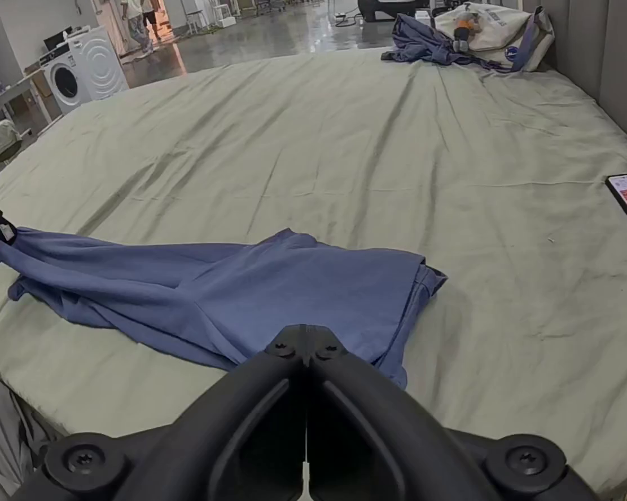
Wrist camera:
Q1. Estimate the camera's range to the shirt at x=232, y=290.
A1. 30.0 centimeters

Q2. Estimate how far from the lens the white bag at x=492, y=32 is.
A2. 63.4 centimeters

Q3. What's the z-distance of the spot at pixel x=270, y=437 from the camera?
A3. 7.8 centimeters

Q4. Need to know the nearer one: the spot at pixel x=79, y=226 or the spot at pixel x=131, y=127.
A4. the spot at pixel x=79, y=226

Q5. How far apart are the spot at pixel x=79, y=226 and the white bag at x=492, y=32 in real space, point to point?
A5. 106.5 centimeters

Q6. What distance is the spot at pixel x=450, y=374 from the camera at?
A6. 24.7 centimeters

